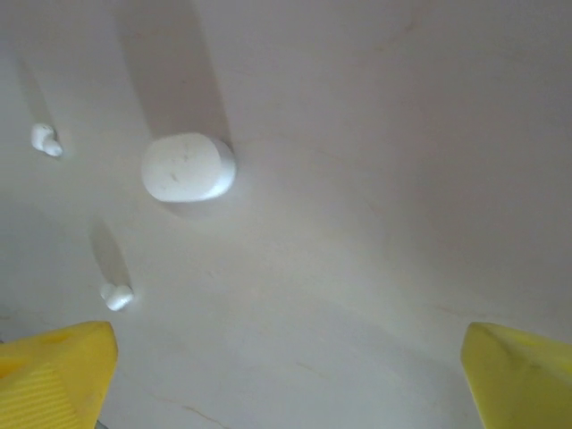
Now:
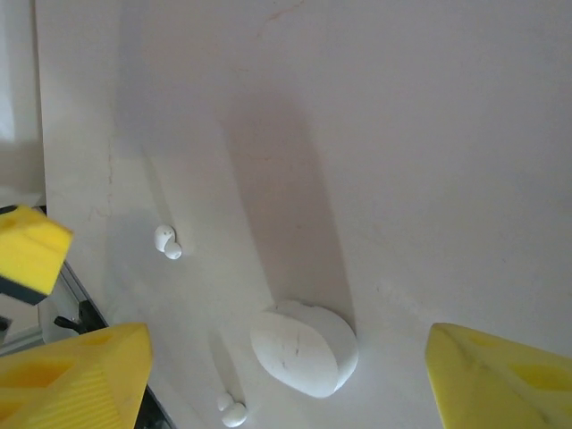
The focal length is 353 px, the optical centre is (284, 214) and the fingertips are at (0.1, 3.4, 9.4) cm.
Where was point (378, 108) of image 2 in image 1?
out of view
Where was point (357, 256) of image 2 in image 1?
[232, 88]
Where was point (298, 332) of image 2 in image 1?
[185, 141]
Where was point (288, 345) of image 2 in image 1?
[177, 156]
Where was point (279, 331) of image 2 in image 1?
[168, 148]
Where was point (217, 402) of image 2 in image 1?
[100, 292]
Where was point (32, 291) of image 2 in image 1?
out of view
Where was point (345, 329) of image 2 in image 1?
[224, 146]
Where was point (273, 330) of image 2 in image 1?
[163, 150]
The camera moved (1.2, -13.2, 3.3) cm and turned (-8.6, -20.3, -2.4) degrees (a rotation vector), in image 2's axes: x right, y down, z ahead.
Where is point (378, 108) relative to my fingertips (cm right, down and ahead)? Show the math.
In image 1: out of view, so can't triangulate
Depth ≈ 14.9 cm
Right of the camera = (x - centre x) · depth / focal length = (378 - 284) · 14.9 / 353 = 4.0 cm
Down from the camera = (y - centre y) · depth / focal length = (108 - 214) · 14.9 / 353 = -4.5 cm
From the fingertips = (right, down, depth) - fingertips = (4.0, -4.5, 14.9) - (0.1, 3.4, 9.4) = (3.9, -7.9, 5.5) cm
Between the fingers? no
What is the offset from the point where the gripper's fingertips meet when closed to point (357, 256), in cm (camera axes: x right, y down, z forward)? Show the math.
In image 1: (232, 88)
Lens distortion: small
With the camera's turn undone = (232, 88) rotated by (8.6, 20.3, 2.4) degrees = (367, 22)
Parallax in y = 22 - 256 = -234 px
Pixels from centre = 22 - 214 = -192 px
Depth = (focal length · move down - pixels from centre · move ahead) / parallax = (353 · (-13.2) - (-192) · 3.3) / (-234) = (-4659.6 - (-633.6)) / (-234) = -4026 / (-234) = 17.2 cm
Right of the camera = (x - centre x) · depth / focal length = (357 - 284) · 17.2 / 353 = 3.6 cm
Down from the camera = (y - centre y) · depth / focal length = (256 - 214) · 17.2 / 353 = 2.0 cm
From the fingertips = (right, down, depth) - fingertips = (3.6, 2.0, 17.2) - (0.1, 3.4, 9.4) = (3.5, -1.4, 7.8) cm
Between the fingers? no
